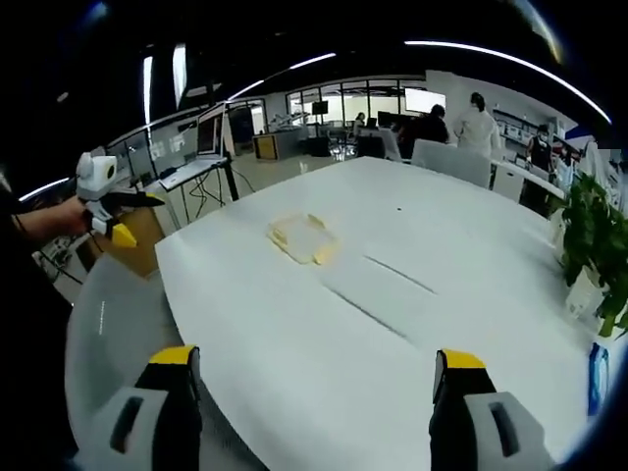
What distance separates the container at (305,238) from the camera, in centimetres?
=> 46 cm
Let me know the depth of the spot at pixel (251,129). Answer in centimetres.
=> 525 cm
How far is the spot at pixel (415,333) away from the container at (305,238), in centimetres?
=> 30 cm
